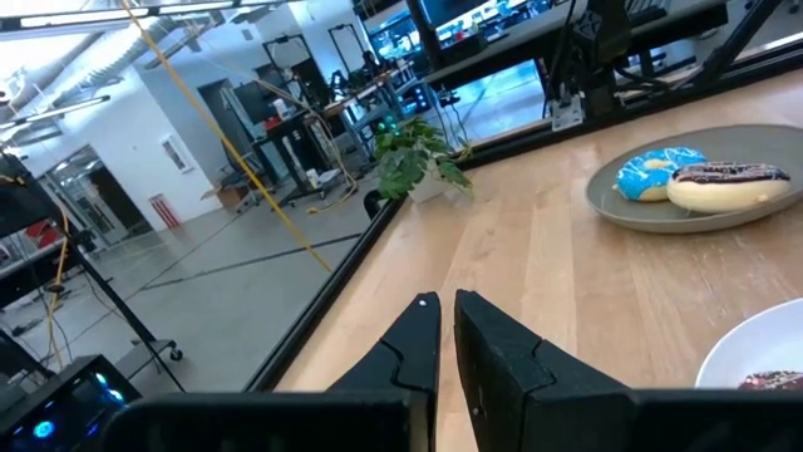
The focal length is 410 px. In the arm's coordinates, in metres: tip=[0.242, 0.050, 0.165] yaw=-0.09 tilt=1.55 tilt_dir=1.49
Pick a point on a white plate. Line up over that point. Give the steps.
White plate: pixel (759, 347)
Where the gripper would land: below the picture
Gap right in the picture ≈ 0.142 m
Gap up in the picture ≈ 0.095 m
Picture right, in the arm's axes = (cos(yaw), sin(yaw)) = (cos(-0.09), sin(-0.09)) = (0.996, -0.090)
Picture up, in the arm's axes = (-sin(yaw), cos(yaw)) = (0.090, 0.996)
Move = gap right × picture right + gap up × picture up = 0.142 × (0.996, -0.090) + 0.095 × (0.090, 0.996) = (0.150, 0.082) m
Goal = tip + move = (0.242, 0.050) + (0.150, 0.082) = (0.392, 0.132) m
Distance to move = √(0.150² + 0.082²) = 0.171 m
Lined up to begin with (within 0.02 m)? 0.171 ≥ 0.02, so no
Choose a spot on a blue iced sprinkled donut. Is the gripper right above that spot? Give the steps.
Blue iced sprinkled donut: pixel (645, 173)
Where the gripper would land: below the picture
Gap right in the picture ≈ 0.201 m
Gap up in the picture ≈ 0.311 m
Picture right, in the arm's axes = (cos(yaw), sin(yaw)) = (cos(-0.09), sin(-0.09)) = (0.996, -0.090)
Picture up, in the arm's axes = (-sin(yaw), cos(yaw)) = (0.090, 0.996)
Move = gap right × picture right + gap up × picture up = 0.201 × (0.996, -0.090) + 0.311 × (0.090, 0.996) = (0.228, 0.292) m
Goal = tip + move = (0.242, 0.050) + (0.228, 0.292) = (0.470, 0.342) m
Distance to move = √(0.228² + 0.292²) = 0.370 m
Lined up (within 0.02 m)? 0.370 ≥ 0.02, so no
